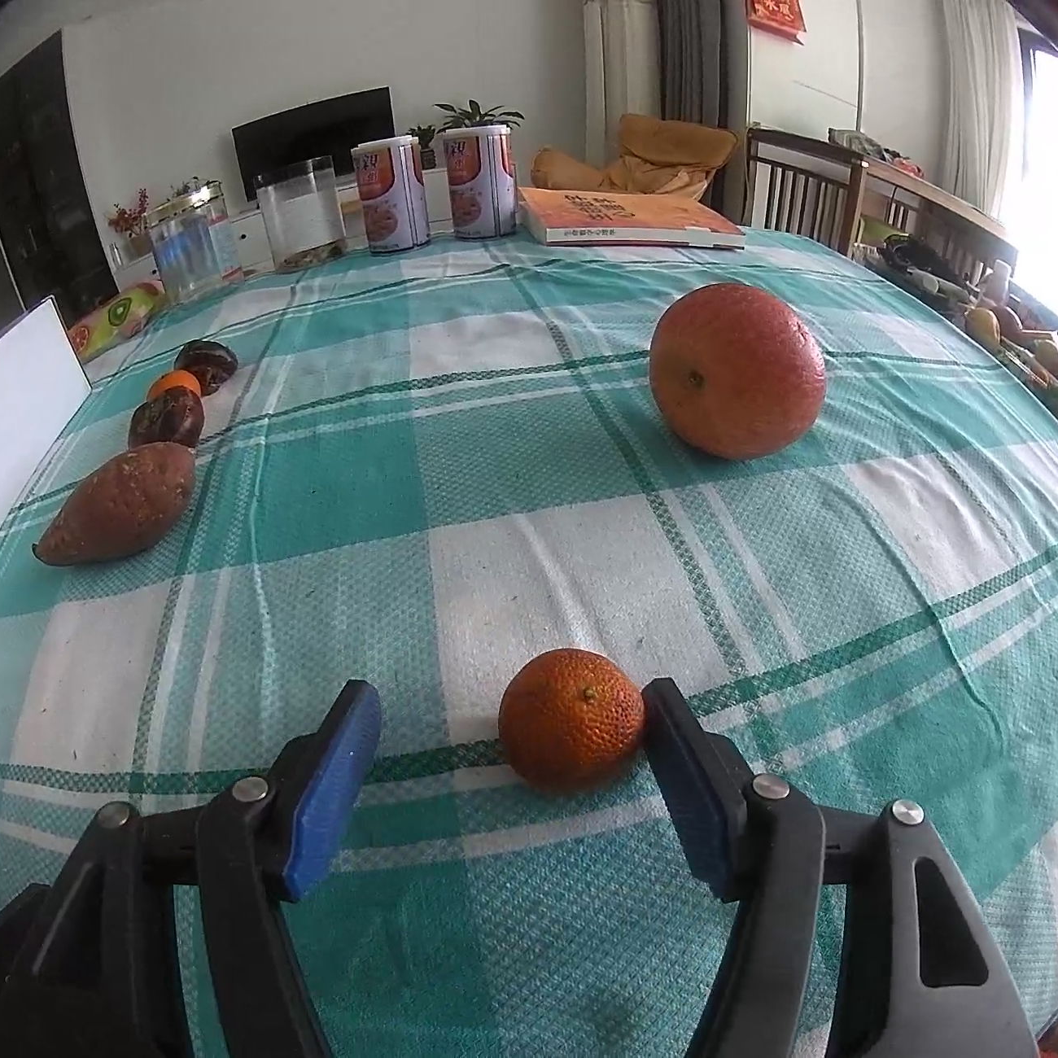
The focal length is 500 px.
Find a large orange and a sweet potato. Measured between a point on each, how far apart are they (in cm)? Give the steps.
Large orange: at (569, 714), depth ≈ 9.6 cm
Sweet potato: at (130, 501), depth ≈ 15.1 cm
Offset in the image plane ≈ 16.5 cm
Depth offset = 15.1 - 9.6 = 5.5 cm
Distance = √(offset in the image plane² + depth offset²) = √(16.5² + 5.5²) = 17.4 cm
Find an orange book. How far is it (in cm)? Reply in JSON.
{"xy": [560, 218], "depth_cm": 38.1}
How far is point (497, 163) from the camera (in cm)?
36.3
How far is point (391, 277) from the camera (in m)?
0.358
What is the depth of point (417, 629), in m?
0.141
